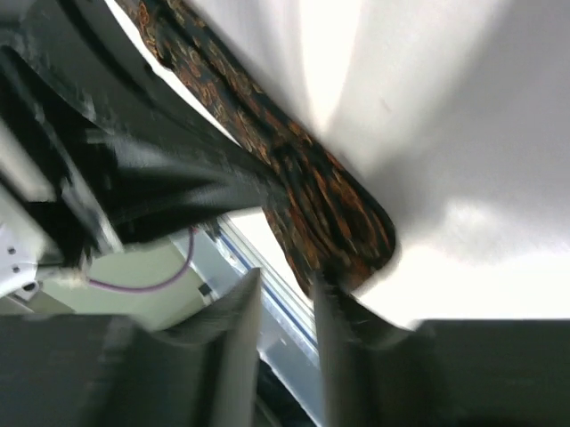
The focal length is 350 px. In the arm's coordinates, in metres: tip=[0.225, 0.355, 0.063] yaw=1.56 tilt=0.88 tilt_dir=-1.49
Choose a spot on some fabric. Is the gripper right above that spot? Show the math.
Fabric: at (333, 224)
Going straight down, the gripper lands at: (329, 233)
Gap right in the picture ~ -0.001 m
Gap up in the picture ~ 0.003 m
Picture right, in the arm's axes = (cos(yaw), sin(yaw)) = (cos(1.56), sin(1.56)) = (0.011, 1.000)
Picture up, in the arm's axes = (-sin(yaw), cos(yaw)) = (-1.000, 0.011)
Move = gap right * picture right + gap up * picture up = -0.001 * (0.011, 1.000) + 0.003 * (-1.000, 0.011) = (-0.003, -0.001) m
Target = tip + move = (0.225, 0.355) + (-0.003, -0.001) = (0.222, 0.354) m
Distance to move = sqrt((-0.003)**2 + (-0.001)**2) = 0.003 m
Lined up (within 0.02 m)? 0.003 < 0.02, so yes
